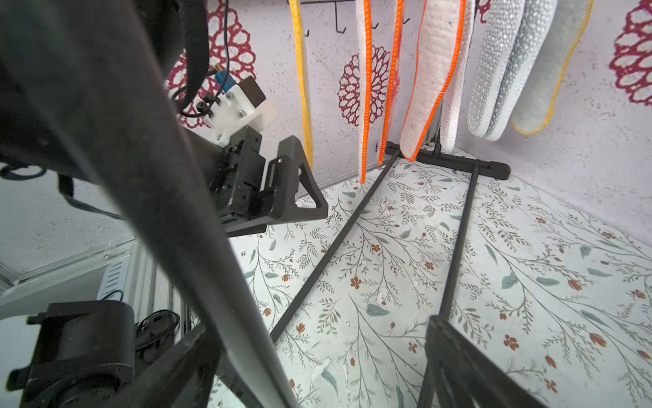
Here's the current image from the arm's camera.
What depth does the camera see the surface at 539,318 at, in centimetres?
About 31.5 cm.
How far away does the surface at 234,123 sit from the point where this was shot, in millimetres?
199 mm or so.
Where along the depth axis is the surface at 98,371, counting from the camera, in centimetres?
About 19.2 cm.
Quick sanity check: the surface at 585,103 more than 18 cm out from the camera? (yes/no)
Yes
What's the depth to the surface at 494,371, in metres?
Roughly 0.065 m from the viewpoint.
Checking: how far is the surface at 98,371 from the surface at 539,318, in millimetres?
About 504 mm.
